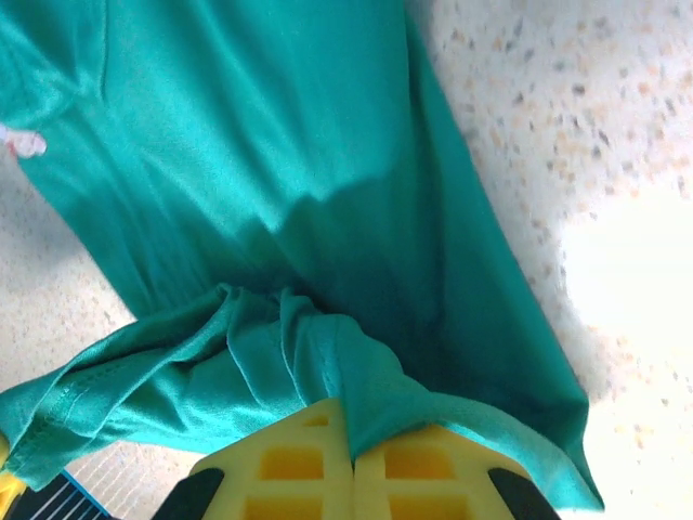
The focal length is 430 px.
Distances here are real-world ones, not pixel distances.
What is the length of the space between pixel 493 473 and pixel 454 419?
0.78 inches

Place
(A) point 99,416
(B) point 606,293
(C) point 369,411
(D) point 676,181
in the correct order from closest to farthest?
(C) point 369,411
(D) point 676,181
(B) point 606,293
(A) point 99,416

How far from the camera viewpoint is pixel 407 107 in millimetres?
116

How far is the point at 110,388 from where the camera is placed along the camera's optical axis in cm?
15.3

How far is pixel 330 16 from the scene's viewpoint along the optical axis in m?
0.108

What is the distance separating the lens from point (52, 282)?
277mm

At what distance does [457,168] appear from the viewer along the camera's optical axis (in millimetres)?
123

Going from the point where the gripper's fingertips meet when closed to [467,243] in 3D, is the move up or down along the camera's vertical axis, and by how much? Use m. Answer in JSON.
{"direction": "up", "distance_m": 0.041}

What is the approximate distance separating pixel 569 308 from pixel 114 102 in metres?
0.160

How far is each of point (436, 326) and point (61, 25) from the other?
157mm

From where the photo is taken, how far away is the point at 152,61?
125mm

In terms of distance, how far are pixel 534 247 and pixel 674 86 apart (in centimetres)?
5.2

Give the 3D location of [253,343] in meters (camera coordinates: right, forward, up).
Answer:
(-0.034, 0.152, -0.028)

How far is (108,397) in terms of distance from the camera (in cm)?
15.3

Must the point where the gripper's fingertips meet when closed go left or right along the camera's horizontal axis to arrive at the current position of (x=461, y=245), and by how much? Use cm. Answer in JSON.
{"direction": "right", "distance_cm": 3.4}

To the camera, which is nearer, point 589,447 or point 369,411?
point 369,411

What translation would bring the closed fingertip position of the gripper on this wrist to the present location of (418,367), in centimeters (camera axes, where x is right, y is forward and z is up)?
(2.5, 6.8, -0.5)

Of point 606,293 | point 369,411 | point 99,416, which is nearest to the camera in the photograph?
point 369,411

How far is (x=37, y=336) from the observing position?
0.344m

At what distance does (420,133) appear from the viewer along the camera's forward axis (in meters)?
0.121

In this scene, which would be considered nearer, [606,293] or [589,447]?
[606,293]

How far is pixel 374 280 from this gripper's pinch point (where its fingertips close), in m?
0.064

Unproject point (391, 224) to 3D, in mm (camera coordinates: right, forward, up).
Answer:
(14, 136, 13)

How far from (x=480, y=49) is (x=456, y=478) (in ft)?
0.322

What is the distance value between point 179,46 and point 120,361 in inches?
4.51

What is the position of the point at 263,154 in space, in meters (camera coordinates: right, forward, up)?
(-0.027, 0.134, 0.035)

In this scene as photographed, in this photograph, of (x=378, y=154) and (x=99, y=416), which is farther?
(x=99, y=416)
